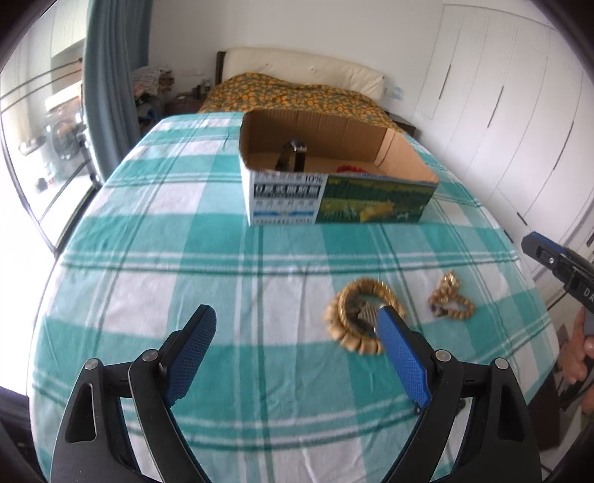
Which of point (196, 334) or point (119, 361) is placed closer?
point (196, 334)

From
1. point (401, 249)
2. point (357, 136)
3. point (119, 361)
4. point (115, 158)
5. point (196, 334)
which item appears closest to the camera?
point (196, 334)

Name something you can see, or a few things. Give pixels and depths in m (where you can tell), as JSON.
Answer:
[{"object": "red bracelet", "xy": [351, 169]}, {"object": "dark watch", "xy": [293, 154]}, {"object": "coiled bracelet", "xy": [352, 315]}, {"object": "desk", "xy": [148, 230], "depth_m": 0.256}]

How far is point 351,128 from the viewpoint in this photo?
15.64 inches

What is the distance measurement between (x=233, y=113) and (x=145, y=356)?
28.00 inches

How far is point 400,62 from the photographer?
1796 millimetres

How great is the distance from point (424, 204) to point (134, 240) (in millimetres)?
415

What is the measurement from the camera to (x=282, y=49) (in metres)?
1.603

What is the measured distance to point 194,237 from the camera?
0.262m

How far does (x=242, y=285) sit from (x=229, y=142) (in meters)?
0.355

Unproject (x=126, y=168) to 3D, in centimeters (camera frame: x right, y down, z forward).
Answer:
(-33.3, -15.4, 34.6)

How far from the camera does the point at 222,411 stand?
0.144 m

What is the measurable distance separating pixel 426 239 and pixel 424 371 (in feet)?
1.036

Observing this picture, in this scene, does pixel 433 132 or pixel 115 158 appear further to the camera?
pixel 433 132

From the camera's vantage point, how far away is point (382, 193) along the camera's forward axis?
0.920 ft

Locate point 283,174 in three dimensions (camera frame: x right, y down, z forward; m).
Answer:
(-0.012, -0.076, 0.237)

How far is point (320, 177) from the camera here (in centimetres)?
24.6

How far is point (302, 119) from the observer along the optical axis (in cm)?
37.1
